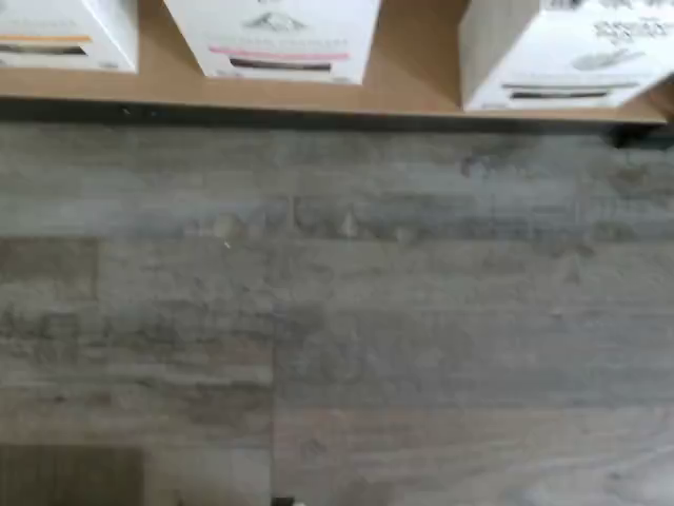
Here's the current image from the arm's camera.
> Tell me the distance from the viewpoint to the spot at column 169, row 62.
483 mm
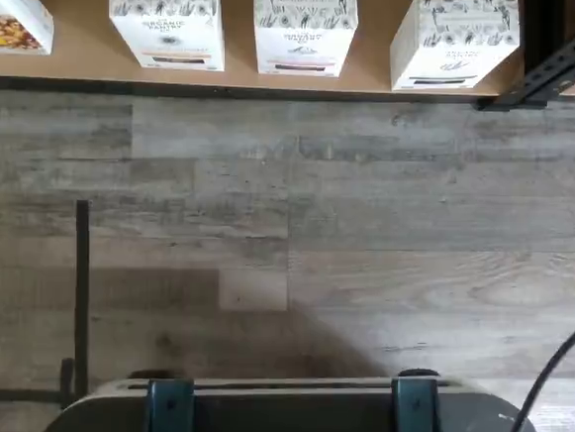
> Tell me the distance from the viewpoint to the spot at column 531, row 142.
960 mm
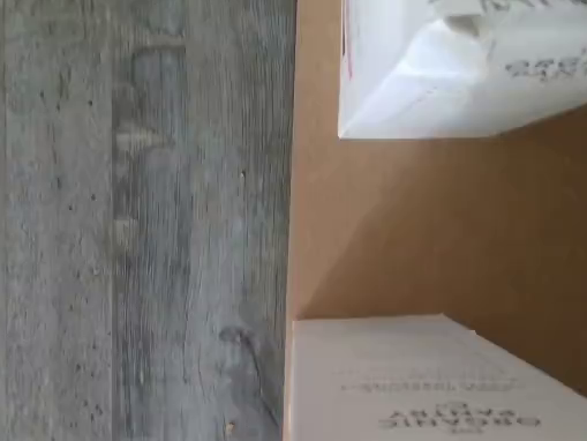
> Tell me the distance from the viewpoint to the spot at column 43, row 10.
362 mm
